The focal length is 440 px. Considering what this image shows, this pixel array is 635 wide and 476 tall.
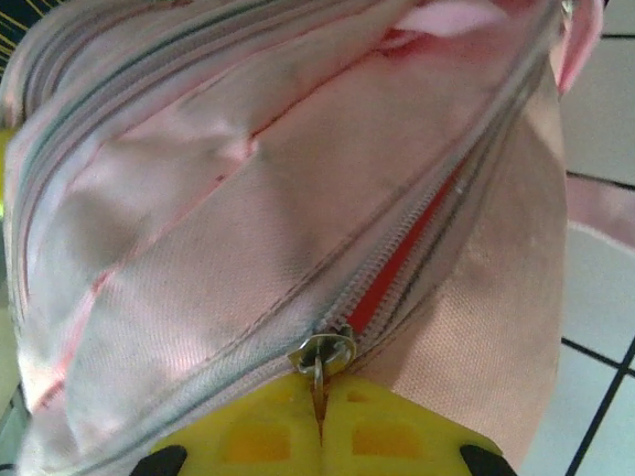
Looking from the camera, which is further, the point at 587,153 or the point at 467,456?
the point at 587,153

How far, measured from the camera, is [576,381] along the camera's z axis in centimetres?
24.8

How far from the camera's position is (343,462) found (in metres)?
0.06

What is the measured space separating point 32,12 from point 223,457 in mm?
697

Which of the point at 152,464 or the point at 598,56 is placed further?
the point at 598,56

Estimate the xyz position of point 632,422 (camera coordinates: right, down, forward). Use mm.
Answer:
(165, 97, 228)

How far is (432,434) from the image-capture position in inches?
2.59

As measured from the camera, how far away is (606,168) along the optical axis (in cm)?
27.2

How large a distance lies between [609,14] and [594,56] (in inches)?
1.25

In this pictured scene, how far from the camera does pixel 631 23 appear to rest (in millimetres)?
291

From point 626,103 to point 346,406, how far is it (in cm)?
30.2

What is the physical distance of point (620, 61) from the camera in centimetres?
28.8

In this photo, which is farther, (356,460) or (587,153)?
(587,153)

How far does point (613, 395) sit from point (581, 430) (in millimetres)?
26

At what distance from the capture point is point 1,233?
144mm

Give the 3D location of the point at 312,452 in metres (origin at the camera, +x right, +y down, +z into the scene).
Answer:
(-0.001, 0.031, 0.062)

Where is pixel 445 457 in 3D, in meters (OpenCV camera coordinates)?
(0.018, 0.030, 0.060)

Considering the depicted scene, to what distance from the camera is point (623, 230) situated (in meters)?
0.26

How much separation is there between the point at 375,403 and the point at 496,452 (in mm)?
21

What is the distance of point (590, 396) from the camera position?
242mm

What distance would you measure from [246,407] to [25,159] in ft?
0.39
